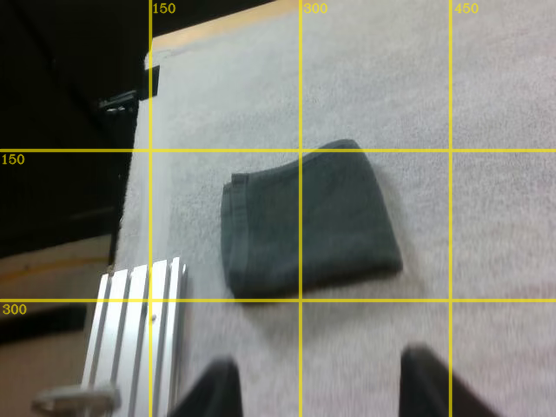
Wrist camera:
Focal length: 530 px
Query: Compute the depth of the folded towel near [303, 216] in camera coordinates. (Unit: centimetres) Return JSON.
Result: {"result_cm": 46.1}
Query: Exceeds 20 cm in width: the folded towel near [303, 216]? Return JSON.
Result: {"result": false}
